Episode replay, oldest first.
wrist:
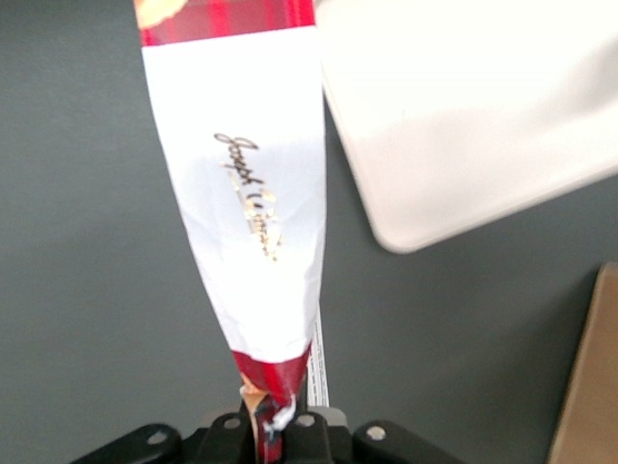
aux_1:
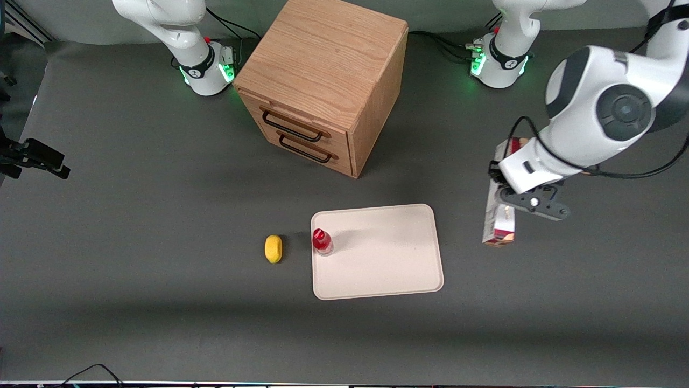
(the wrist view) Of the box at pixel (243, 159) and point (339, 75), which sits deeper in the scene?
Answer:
Point (339, 75), by depth.
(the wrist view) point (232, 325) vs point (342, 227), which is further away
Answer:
Point (342, 227) is deeper.
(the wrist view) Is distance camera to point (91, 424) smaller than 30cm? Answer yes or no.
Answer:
no
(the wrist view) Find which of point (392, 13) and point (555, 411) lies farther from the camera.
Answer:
Point (555, 411), I'd say.
